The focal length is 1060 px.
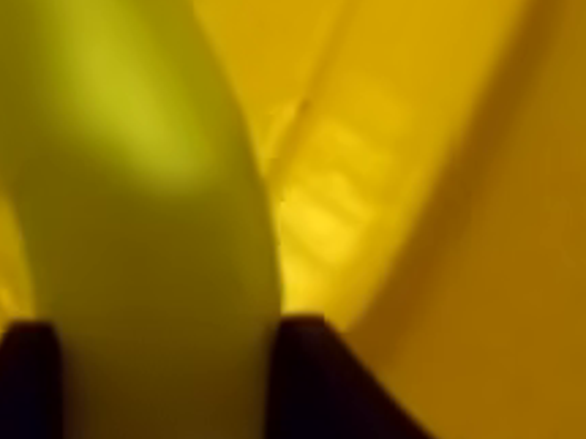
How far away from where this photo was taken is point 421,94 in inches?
12.86

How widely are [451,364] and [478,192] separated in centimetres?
5.6

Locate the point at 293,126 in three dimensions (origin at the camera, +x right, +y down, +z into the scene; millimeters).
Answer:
(0, -28, 318)

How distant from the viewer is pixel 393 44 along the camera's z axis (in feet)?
1.056

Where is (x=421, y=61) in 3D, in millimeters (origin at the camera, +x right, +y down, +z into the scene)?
(40, -49, 324)

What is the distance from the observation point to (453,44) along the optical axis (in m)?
0.325

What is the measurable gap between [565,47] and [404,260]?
0.083 meters

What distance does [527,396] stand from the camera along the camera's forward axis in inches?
10.75

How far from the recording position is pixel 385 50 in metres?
0.322

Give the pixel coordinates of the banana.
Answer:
(102, 181)

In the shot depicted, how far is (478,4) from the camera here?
32.3 centimetres

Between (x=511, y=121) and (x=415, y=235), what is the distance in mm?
47

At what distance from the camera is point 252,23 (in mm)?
313

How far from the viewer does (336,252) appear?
1.084ft
